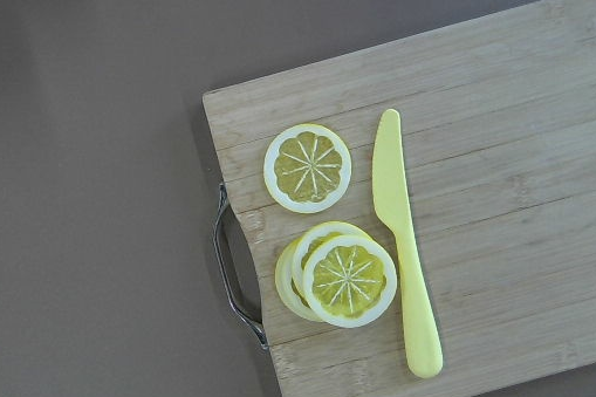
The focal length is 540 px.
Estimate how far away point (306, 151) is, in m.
0.360
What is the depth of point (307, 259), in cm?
34.5
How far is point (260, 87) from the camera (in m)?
0.367
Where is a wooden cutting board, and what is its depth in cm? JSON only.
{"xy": [509, 151], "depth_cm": 35.9}
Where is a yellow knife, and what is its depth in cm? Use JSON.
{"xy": [404, 247], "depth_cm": 35.2}
